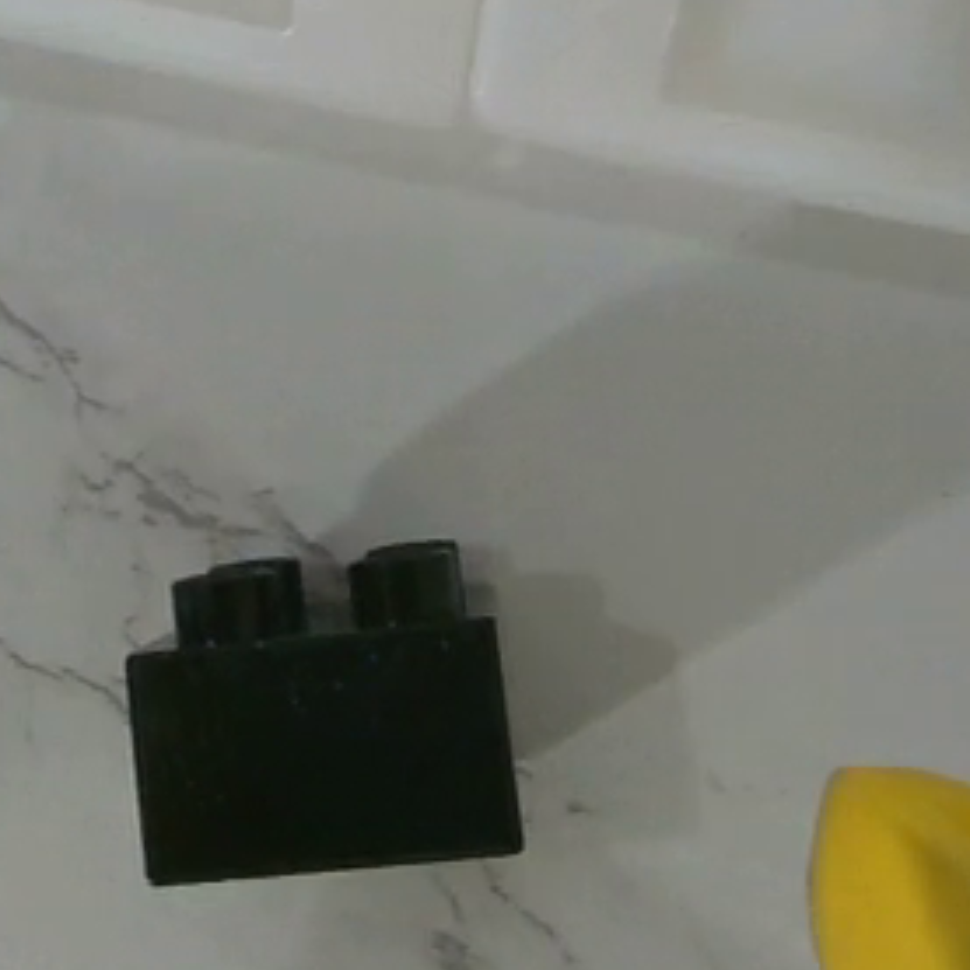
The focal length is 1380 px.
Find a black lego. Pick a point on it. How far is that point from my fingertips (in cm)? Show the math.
Where the fingertips would meet: pixel (351, 834), depth ≈ 9.3 cm
Black lego: pixel (323, 747), depth ≈ 11.3 cm
Forward = object depth − fingertip depth = 11.3 − 9.3 = 2.0 cm
Right of the fingertips ≈ -0.2 cm
Down from the fingertips ≈ 0.1 cm
Straight-line distance = √(forward² + right² + down²) = √(2.0² + (-0.2)² + 0.1²) = 2.0 cm
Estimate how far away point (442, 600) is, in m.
0.117
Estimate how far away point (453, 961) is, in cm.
14.0
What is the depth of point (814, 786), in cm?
13.8
